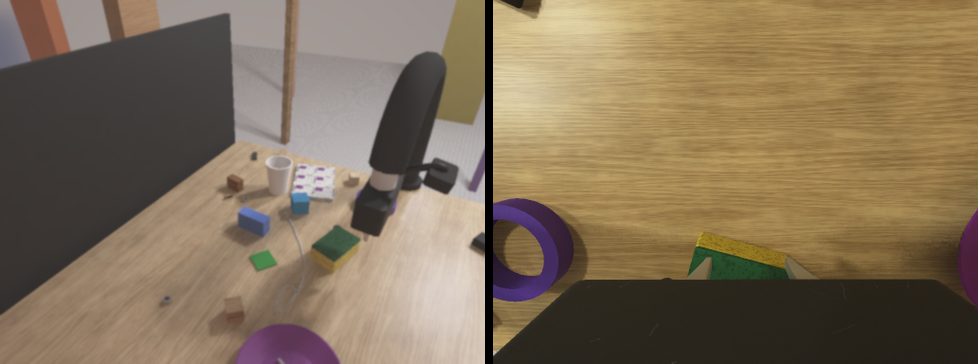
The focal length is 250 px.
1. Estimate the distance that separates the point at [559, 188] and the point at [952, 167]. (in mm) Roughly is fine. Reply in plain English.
The point at [559, 188] and the point at [952, 167] are 407 mm apart.
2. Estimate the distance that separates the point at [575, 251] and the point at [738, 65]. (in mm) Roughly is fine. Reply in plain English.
The point at [575, 251] and the point at [738, 65] are 262 mm apart.
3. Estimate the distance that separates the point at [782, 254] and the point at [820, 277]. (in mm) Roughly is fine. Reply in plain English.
The point at [782, 254] and the point at [820, 277] are 54 mm apart.
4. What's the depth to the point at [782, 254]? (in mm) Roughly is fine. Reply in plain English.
The z-distance from the camera to the point at [782, 254] is 267 mm.
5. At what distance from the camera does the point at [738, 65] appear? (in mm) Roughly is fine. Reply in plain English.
The point at [738, 65] sits 235 mm from the camera.
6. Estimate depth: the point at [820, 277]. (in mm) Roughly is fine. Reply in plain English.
Relative to the camera, the point at [820, 277] sits at a depth of 278 mm.
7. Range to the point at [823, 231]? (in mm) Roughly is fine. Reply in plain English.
The z-distance from the camera to the point at [823, 231] is 267 mm.
